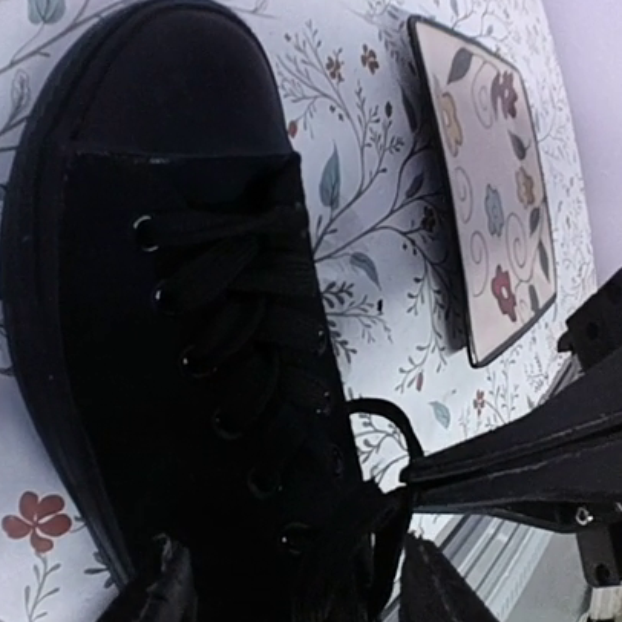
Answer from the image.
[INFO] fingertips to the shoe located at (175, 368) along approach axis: 1.5 in
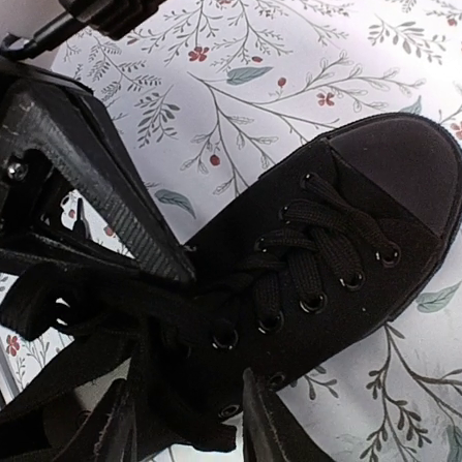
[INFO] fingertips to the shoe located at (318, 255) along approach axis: 1.5 in
